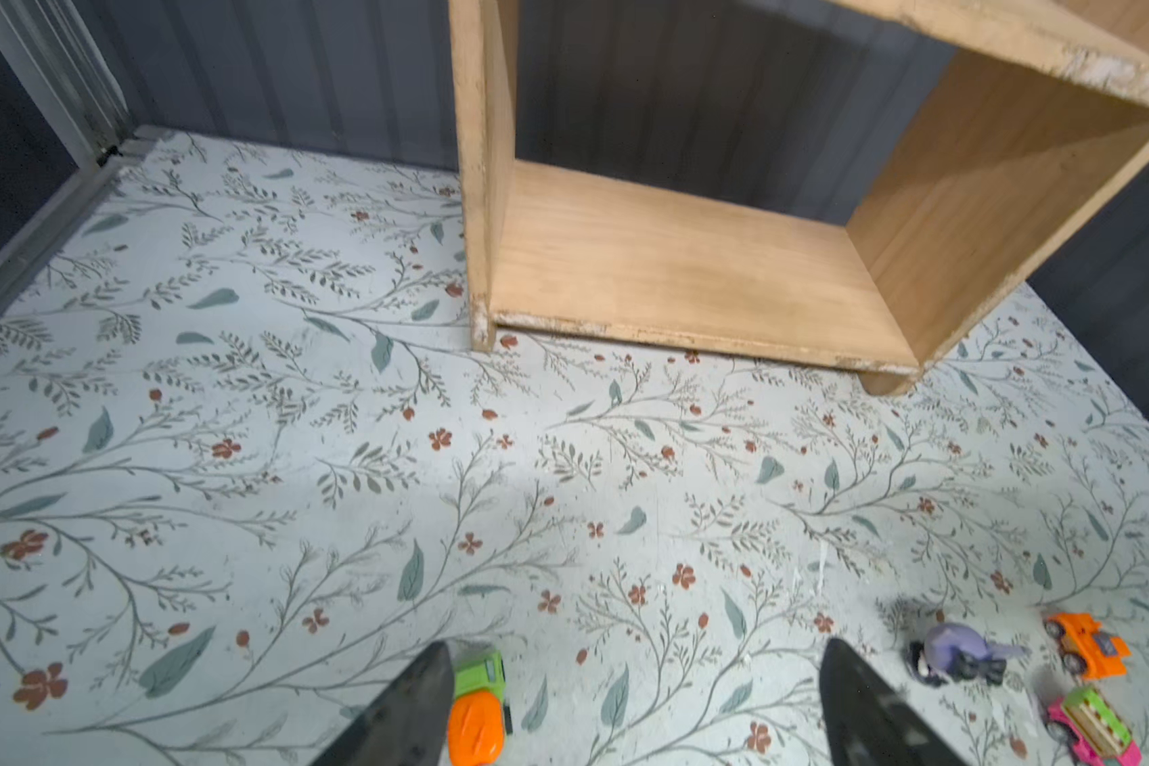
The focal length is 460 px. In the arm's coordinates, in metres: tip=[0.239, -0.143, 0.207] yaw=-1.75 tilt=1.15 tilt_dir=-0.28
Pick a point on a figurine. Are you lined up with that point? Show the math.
Figurine: at (953, 655)
Where the gripper would land, going straight down: (547, 750)
Gap right in the image ≈ 0.241 m
Gap up in the image ≈ 0.045 m
Image right, in the arm's axes = (cos(yaw), sin(yaw)) = (cos(-1.75), sin(-1.75)) = (-0.178, -0.984)
Image up, in the arm's axes = (-sin(yaw), cos(yaw)) = (0.984, -0.178)
Move = gap right × image right + gap up × image up = 0.241 × (-0.178, -0.984) + 0.045 × (0.984, -0.178) = (0.001, -0.245) m
New position = tip + move = (0.239, -0.143) + (0.001, -0.245) = (0.240, -0.388) m
Distance to move = √(0.001² + (-0.245)²) = 0.245 m
Lined up (within 0.02 m)? 0.245 ≥ 0.02, so no
